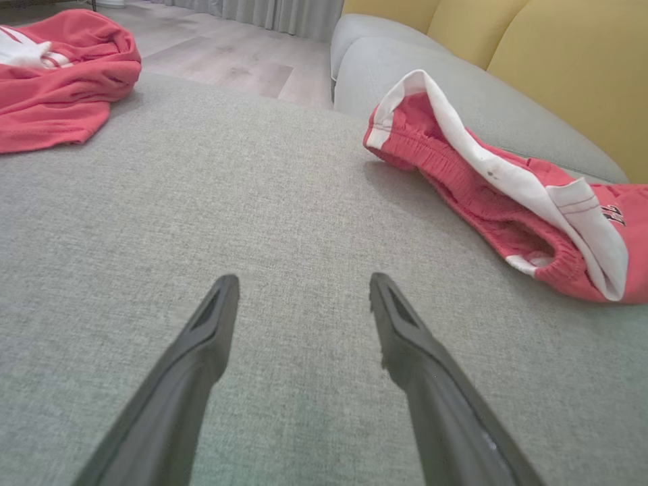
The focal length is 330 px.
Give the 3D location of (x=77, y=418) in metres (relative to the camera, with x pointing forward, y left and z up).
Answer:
(0.106, 0.086, -0.062)

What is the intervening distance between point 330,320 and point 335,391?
3.3 cm

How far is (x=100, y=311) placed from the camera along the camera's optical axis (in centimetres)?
13.3

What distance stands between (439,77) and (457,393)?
91.0cm

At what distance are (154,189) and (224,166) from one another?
0.171 feet

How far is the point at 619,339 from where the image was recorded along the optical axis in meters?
0.192

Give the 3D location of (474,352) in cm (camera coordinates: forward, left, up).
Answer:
(16.2, -7.3, -5.3)

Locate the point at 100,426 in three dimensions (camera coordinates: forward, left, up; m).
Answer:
(0.106, 0.078, -0.065)

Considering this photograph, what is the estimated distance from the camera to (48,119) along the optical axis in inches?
8.47

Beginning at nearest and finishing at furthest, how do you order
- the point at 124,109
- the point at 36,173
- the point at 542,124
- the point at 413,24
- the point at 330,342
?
the point at 330,342 < the point at 36,173 < the point at 124,109 < the point at 542,124 < the point at 413,24

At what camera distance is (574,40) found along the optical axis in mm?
1002

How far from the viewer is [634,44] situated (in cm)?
79.8

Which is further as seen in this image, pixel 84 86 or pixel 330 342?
pixel 84 86

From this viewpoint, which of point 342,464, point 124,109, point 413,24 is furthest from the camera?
point 413,24

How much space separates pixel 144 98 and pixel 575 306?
37.9 cm

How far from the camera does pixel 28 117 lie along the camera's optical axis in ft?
0.678

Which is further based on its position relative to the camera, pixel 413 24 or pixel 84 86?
pixel 413 24

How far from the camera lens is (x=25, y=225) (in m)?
0.155

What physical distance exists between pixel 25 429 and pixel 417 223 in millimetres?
223

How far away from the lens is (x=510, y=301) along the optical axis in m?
0.193

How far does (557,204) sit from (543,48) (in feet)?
4.236

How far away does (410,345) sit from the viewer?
0.078 metres
